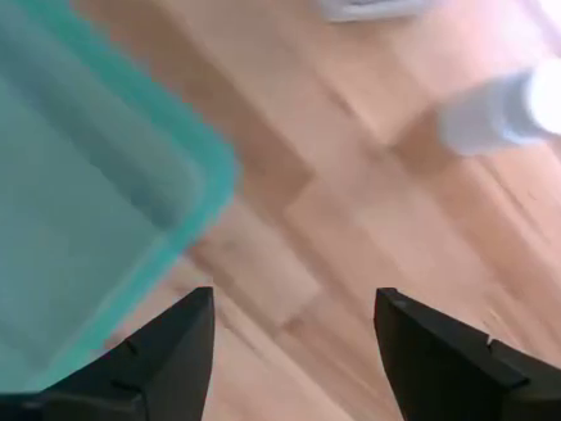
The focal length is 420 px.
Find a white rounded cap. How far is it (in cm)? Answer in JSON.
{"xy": [557, 95], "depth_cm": 19.8}
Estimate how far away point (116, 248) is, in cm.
22.8
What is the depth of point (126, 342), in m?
0.07
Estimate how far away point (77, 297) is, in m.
0.23
